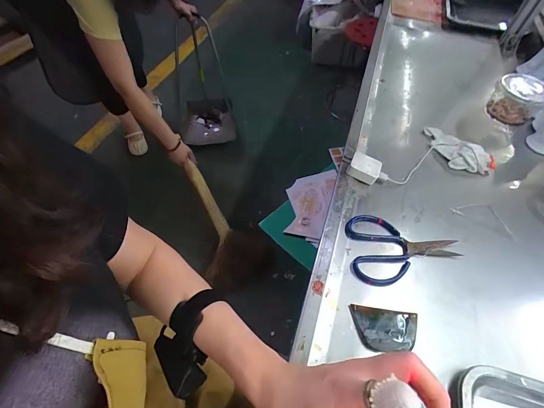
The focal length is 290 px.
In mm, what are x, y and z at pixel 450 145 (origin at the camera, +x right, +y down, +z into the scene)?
(369, -120, 591)

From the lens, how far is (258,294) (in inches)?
45.89

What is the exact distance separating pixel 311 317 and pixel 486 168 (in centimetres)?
47.3

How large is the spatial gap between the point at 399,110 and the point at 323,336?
0.930 meters

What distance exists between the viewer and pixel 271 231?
786mm

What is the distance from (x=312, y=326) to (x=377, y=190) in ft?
0.933

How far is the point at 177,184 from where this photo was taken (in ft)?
3.915

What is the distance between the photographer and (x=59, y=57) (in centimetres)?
107.9

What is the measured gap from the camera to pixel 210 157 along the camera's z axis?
1508 mm

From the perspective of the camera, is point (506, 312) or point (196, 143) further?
point (196, 143)

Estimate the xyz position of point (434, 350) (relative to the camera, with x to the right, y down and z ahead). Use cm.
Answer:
(21.8, 19.6, 38.4)

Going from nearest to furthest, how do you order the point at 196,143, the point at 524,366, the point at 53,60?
the point at 524,366 → the point at 53,60 → the point at 196,143

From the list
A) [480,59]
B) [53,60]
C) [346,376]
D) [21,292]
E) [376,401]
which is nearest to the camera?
[21,292]

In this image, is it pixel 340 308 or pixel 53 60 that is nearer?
pixel 340 308

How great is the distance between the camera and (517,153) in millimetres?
678

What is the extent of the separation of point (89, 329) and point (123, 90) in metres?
0.904

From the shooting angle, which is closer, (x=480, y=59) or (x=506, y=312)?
(x=506, y=312)

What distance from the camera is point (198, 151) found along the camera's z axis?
4.878 ft

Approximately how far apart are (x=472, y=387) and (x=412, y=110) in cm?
103.7

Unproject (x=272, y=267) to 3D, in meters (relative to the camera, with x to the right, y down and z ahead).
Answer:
(0.003, 0.258, 1.158)

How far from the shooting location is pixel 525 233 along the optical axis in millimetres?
496

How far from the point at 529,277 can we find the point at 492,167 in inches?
8.94

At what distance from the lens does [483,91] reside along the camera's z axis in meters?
1.004
